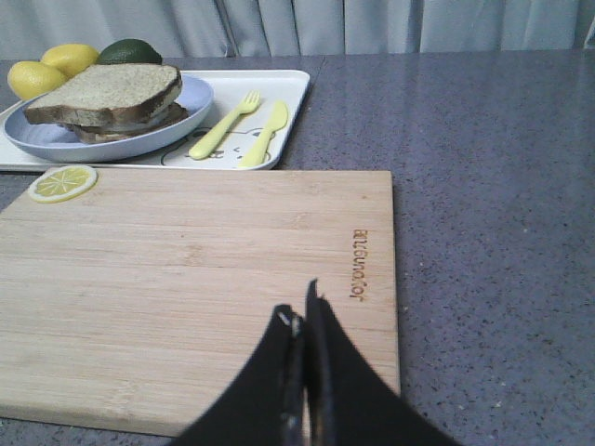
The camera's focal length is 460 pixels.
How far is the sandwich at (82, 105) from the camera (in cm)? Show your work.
Real size ≈ 16.1 cm
Opposite edges: (25, 115), (180, 90)
Apparent size = √((180 − 25)² + (115 − 90)²) = 157 px
Depth = focal length × real size / apparent size = 460 × 16.1 / 157 = 47.2 cm
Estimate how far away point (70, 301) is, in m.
0.302
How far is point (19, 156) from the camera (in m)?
0.513
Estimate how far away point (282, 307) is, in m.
0.110
